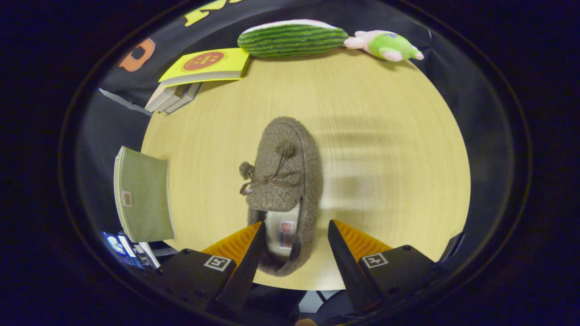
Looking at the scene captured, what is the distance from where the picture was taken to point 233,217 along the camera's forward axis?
0.237 m

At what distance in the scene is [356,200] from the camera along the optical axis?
19.0 cm

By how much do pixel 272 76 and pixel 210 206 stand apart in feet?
1.176

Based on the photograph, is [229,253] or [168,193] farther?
[168,193]

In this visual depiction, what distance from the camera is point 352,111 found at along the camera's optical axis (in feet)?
0.712

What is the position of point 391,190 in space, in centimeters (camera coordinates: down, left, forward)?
(3.6, -13.7, 17.8)

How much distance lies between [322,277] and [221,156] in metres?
0.310

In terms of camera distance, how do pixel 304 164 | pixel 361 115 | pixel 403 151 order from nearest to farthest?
pixel 304 164, pixel 403 151, pixel 361 115

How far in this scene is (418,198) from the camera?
161 millimetres

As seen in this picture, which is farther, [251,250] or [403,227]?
[403,227]

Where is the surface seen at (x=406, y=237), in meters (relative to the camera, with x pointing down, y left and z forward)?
(0.120, -0.168, 0.153)

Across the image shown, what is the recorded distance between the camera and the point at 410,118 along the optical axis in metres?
0.186

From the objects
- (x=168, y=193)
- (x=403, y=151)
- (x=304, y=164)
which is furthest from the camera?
(x=168, y=193)

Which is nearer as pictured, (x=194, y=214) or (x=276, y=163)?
(x=276, y=163)

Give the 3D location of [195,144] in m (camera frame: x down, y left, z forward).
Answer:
(-0.070, 0.246, 0.302)

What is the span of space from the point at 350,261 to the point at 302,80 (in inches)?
13.24

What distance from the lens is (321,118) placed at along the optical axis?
0.228 metres

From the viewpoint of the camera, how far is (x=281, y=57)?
0.289m

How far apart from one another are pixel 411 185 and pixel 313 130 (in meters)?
0.182

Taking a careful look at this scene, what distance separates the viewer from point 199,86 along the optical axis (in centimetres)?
36.9

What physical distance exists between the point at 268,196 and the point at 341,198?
105 millimetres

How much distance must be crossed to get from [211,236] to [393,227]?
0.333 m

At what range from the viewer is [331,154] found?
0.213 meters
